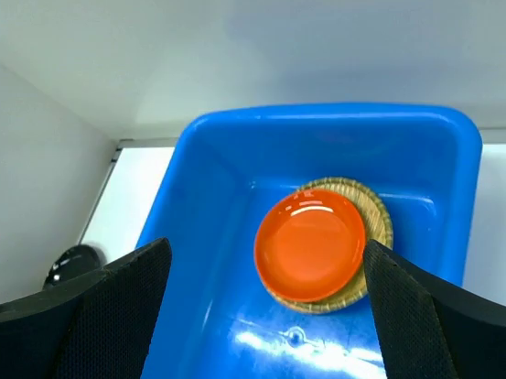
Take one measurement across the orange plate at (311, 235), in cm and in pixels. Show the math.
Actual span: about 14.5 cm
Edge pixels: (309, 190), (309, 301)
Apparent span = 301 - 190 = 111 px
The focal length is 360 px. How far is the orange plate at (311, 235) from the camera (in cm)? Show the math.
Distance = focal length * actual span / apparent span = 360 * 14.5 / 111 = 47.0 cm
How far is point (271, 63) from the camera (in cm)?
47.3
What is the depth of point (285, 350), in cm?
46.2
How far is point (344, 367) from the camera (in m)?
0.423
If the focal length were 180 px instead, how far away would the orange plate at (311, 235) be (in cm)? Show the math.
Distance = focal length * actual span / apparent span = 180 * 14.5 / 111 = 23.5 cm
